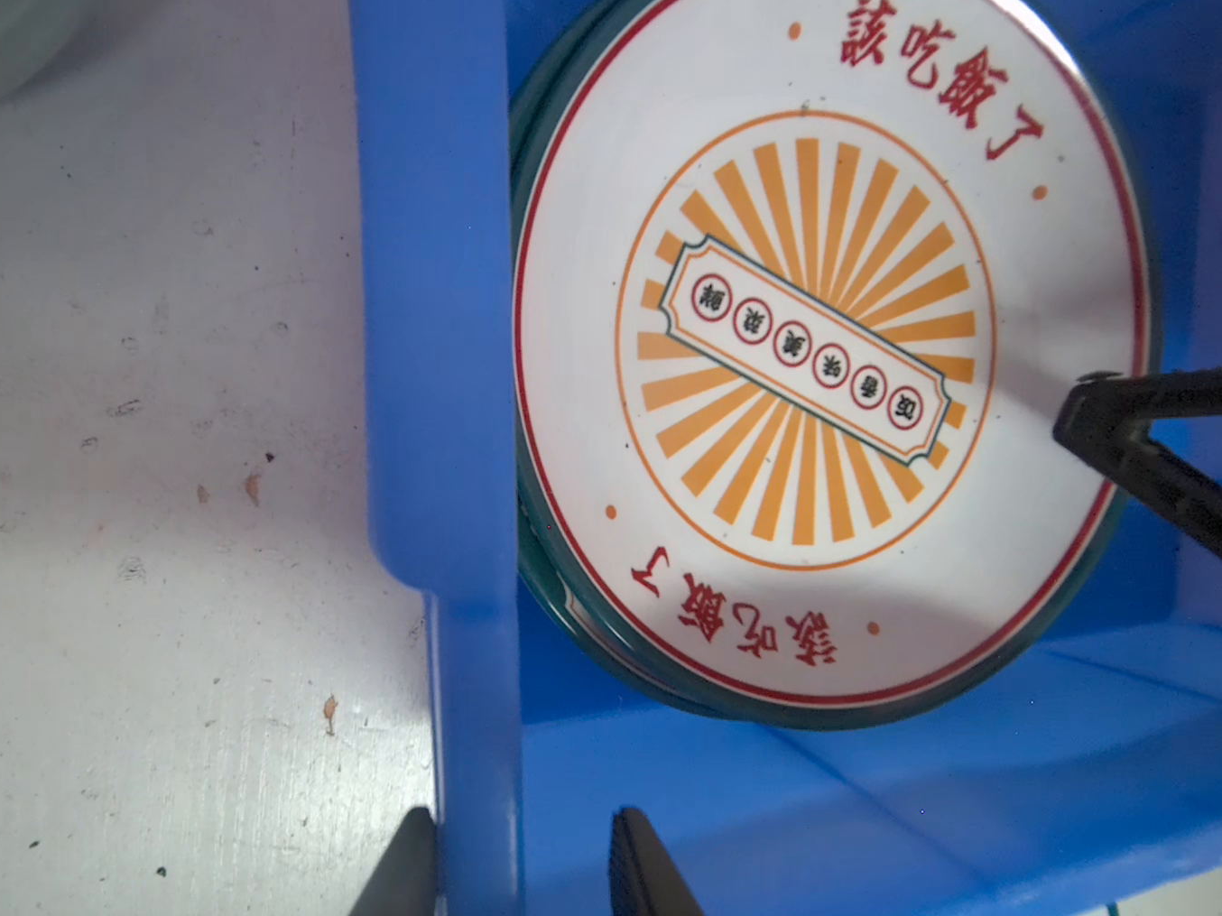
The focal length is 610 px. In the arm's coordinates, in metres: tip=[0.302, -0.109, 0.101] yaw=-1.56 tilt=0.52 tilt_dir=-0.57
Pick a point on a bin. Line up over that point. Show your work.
Bin: pixel (1180, 735)
Spot straight below the gripper: (519, 854)
Offset right in the picture ≈ 0.215 m
Offset up in the picture ≈ -0.018 m, after correcting for the viewing angle (in raw pixels, the point is above the landing spot)
Picture right, in the arm's axes = (cos(yaw), sin(yaw)) = (cos(-1.56), sin(-1.56)) = (0.011, -1.000)
Picture up, in the arm's axes = (-sin(yaw), cos(yaw)) = (1.000, 0.011)
Move = offset right × picture right + offset up × picture up = 0.215 × (0.011, -1.000) + (-0.018) × (1.000, 0.011) = (-0.016, -0.215) m
Goal = tip + move = (0.302, -0.109) + (-0.016, -0.215) = (0.286, -0.324) m
Length of the move = √((-0.016)² + (-0.215)²) = 0.216 m
Lined up before the move (within 0.02 m)? 0.216 ≥ 0.02, so no
